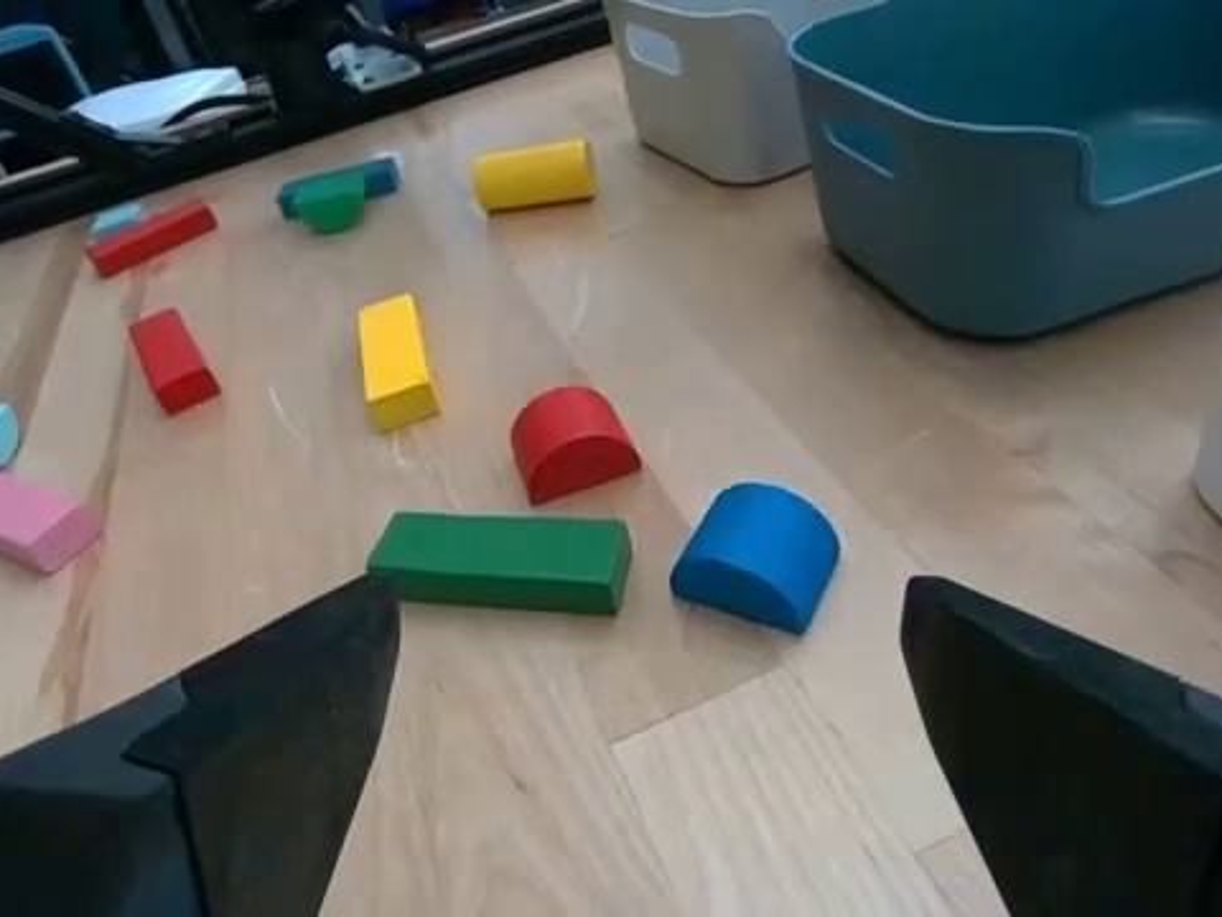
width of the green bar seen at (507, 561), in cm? Looks like 2.5 cm.
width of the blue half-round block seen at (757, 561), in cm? Looks like 3.5 cm.
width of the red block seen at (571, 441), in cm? Looks like 3.6 cm.
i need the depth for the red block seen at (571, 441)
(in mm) Approximately 253 mm.
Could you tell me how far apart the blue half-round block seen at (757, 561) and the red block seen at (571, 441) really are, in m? Approximately 0.075 m.
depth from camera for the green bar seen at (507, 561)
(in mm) Estimated at 228 mm.
